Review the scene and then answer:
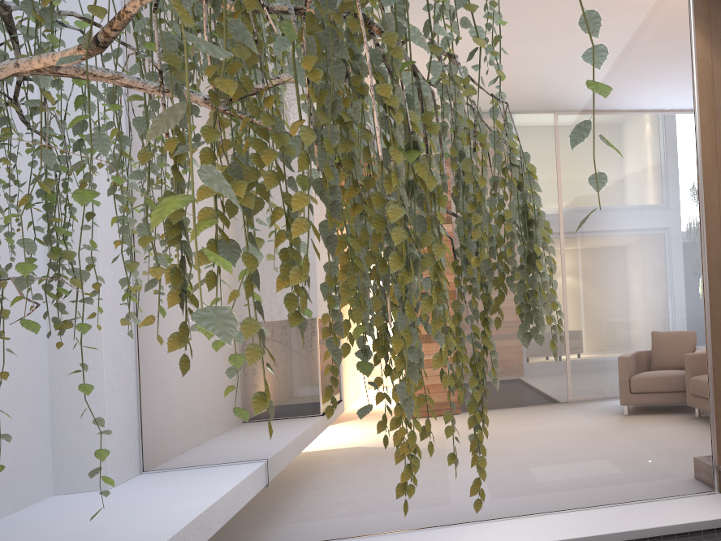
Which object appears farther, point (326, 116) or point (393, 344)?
point (393, 344)

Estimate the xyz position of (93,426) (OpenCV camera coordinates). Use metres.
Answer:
(-0.96, 0.60, 3.00)

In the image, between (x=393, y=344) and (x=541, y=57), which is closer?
(x=393, y=344)

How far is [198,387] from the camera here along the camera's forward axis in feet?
10.7

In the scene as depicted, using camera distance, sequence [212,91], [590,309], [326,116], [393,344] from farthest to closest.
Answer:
[590,309] > [393,344] > [326,116] > [212,91]

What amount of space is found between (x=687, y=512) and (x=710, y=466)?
0.37 m

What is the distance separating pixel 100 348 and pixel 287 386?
28.0 inches

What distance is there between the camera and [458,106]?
3.88ft

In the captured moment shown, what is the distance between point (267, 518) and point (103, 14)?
259 centimetres

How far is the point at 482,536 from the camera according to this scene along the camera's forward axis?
2882mm

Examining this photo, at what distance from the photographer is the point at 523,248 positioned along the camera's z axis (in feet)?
3.94

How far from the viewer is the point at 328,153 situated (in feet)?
2.52

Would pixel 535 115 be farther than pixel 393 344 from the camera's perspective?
Yes

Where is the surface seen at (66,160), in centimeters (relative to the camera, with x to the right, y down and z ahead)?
(-66, -25, 189)

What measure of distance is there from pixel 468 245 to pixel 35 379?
2228 mm

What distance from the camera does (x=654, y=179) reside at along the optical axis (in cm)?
314

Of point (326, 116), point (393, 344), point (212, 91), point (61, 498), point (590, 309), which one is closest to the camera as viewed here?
point (212, 91)

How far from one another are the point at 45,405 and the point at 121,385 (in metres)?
0.26

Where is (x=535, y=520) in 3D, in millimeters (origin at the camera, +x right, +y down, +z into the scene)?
(786, 1145, 2997)

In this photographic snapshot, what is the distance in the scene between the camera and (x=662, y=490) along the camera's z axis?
301cm

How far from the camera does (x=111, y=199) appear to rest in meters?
3.19

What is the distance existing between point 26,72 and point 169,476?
7.54 feet

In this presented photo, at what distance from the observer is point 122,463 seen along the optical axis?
3.09 m
